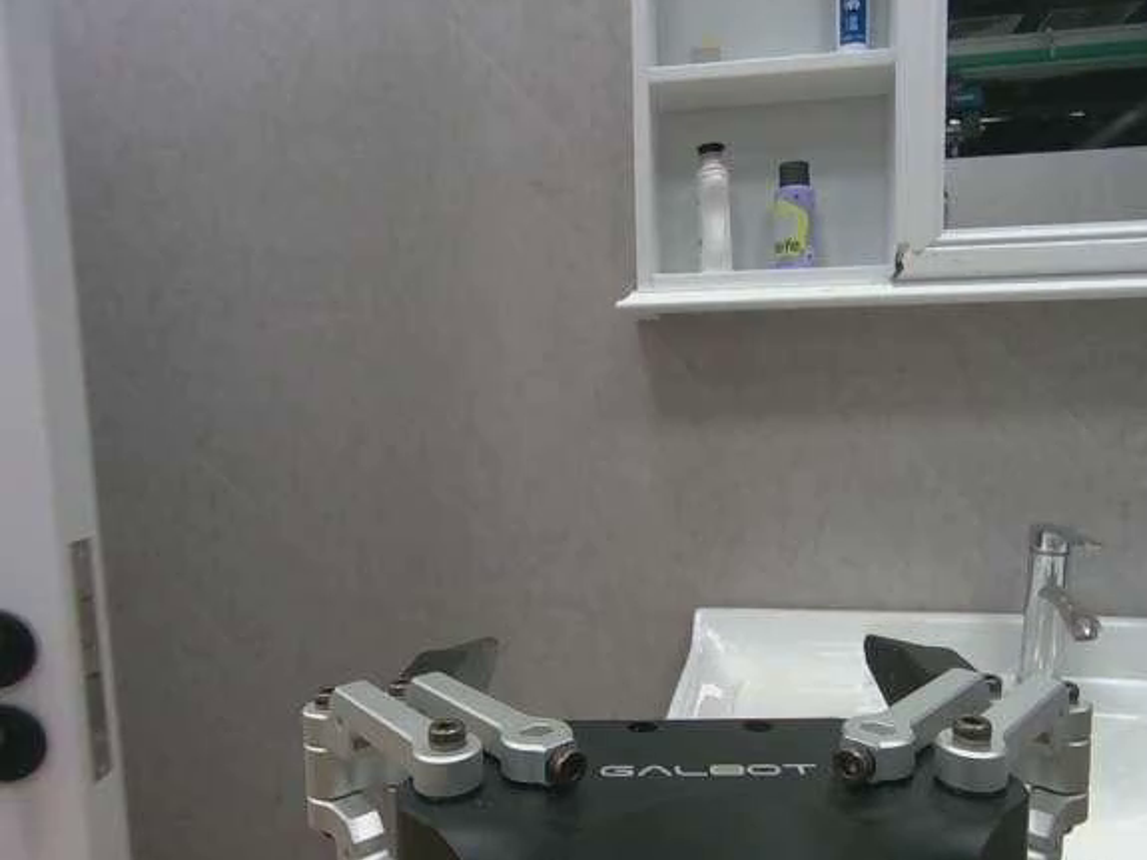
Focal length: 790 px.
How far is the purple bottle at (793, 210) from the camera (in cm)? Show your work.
Actual size ~ 10.7 cm
Edge pixels: (792, 162), (796, 266)
Size in the image = sqrt((796 - 792)**2 + (266 - 162)**2) = 104 px
Depth = focal length * actual size / size in the image = 790 * 10.7 / 104 = 81.3 cm
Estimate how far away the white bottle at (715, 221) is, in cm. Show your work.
Actual size ~ 13.5 cm
Edge pixels: (713, 142), (717, 270)
Size in the image = sqrt((717 - 713)**2 + (270 - 142)**2) = 128 px
Depth = focal length * actual size / size in the image = 790 * 13.5 / 128 = 83.3 cm
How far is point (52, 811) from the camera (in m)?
0.475
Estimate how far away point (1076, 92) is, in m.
0.761
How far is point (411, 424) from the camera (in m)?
0.975
